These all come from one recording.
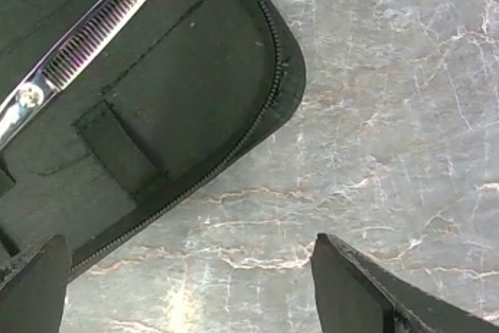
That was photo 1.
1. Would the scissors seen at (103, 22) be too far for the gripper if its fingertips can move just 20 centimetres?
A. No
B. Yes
A. No
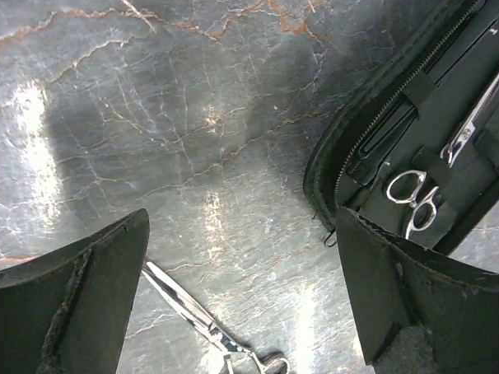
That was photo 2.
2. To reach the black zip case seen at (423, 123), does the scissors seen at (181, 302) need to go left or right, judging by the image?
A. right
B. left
A. right
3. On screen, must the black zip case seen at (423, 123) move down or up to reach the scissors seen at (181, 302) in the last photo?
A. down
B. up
A. down
